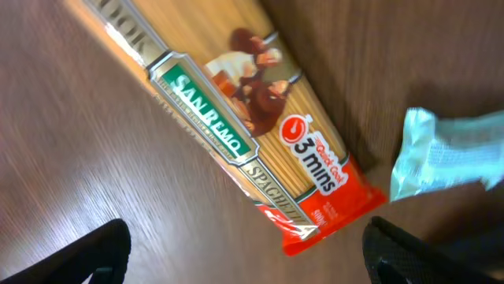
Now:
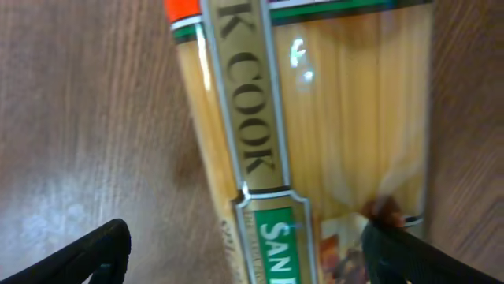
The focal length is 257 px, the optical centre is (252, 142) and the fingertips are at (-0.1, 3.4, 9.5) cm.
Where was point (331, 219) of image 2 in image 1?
[211, 61]
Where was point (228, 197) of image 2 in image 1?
[144, 77]
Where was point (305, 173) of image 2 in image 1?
[175, 36]
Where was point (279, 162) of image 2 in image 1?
[153, 37]
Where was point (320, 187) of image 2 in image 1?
[191, 41]
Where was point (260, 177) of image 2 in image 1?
[149, 53]
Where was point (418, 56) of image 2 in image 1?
out of view
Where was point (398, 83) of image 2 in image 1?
out of view
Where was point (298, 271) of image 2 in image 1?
[212, 103]
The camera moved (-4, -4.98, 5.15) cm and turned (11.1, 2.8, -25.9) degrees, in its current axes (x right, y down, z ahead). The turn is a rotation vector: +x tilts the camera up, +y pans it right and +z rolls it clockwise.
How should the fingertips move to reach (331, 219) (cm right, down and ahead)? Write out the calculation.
Match in image 1: (211, 61)
Lens distortion: small
With the camera's turn undone = (211, 61) rotated by (-11.1, -2.8, 25.9) degrees = (228, 99)
Parallax in y = 99 - 219 = -120 px
Pixels from centre = 99 - 142 = -43 px
Depth = (focal length * move down - pixels from centre * move ahead) / parallax = (257 * (-4.98) - (-43) * 5.15) / (-120) = (-1279.86 - (-221.45)) / (-120) = -1058.41 / (-120) = 8.8 cm
Right of the camera = (x - centre x) * depth / focal length = (331 - 252) * 8.8 / 257 = 2.7 cm
Down from the camera = (y - centre y) * depth / focal length = (219 - 142) * 8.8 / 257 = 2.6 cm
From the fingertips = (right, down, depth) - fingertips = (2.7, 2.6, 8.8) - (-0.1, 3.4, 9.5) = (2.8, -0.8, -0.7) cm
Is that point where the fingertips would close? maybe
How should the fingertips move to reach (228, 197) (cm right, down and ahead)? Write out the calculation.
Match in image 1: (144, 77)
Lens distortion: small
With the camera's turn undone = (144, 77) rotated by (-11.1, -2.8, 25.9) degrees = (162, 84)
Parallax in y = 84 - 197 = -113 px
Pixels from centre = 84 - 142 = -58 px
Depth = (focal length * move down - pixels from centre * move ahead) / parallax = (257 * (-4.98) - (-58) * 5.15) / (-113) = (-1279.86 - (-298.7)) / (-113) = -981.16 / (-113) = 8.7 cm
Right of the camera = (x - centre x) * depth / focal length = (228 - 252) * 8.7 / 257 = -0.8 cm
Down from the camera = (y - centre y) * depth / focal length = (197 - 142) * 8.7 / 257 = 1.9 cm
From the fingertips = (right, down, depth) - fingertips = (-0.8, 1.9, 8.7) - (-0.1, 3.4, 9.5) = (-0.7, -1.5, -0.8) cm
Is that point where the fingertips would close? maybe
